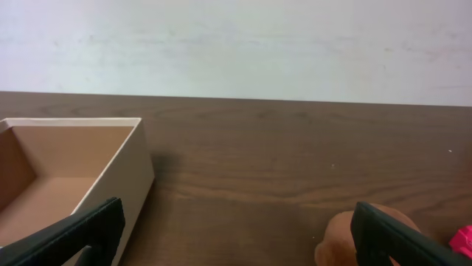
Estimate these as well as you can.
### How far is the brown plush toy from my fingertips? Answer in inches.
6.5 inches

